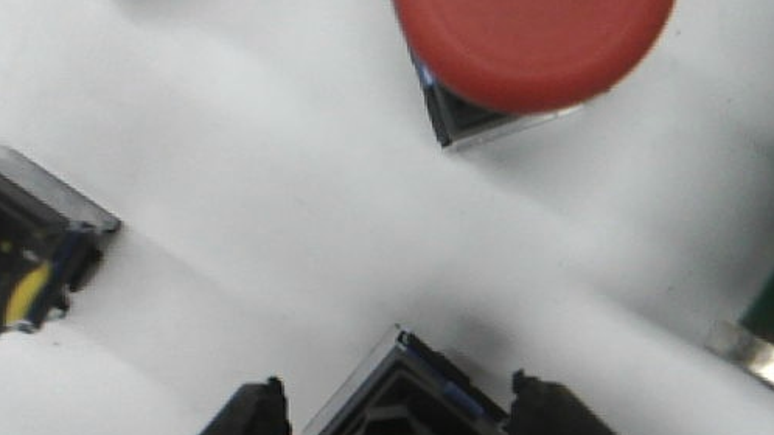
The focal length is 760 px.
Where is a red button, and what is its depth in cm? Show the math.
Position in the image: (527, 16)
Endpoints: (400, 17), (665, 17)
Apparent size = 665 − 400 = 265 px
Physical size ≈ 3.5 cm
Distance = focal length × physical size ÷ apparent size = 760 × 3.5 ÷ 265 = 10.0 cm
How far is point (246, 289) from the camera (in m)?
0.18
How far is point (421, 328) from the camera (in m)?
0.18
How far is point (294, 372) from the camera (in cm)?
18.4
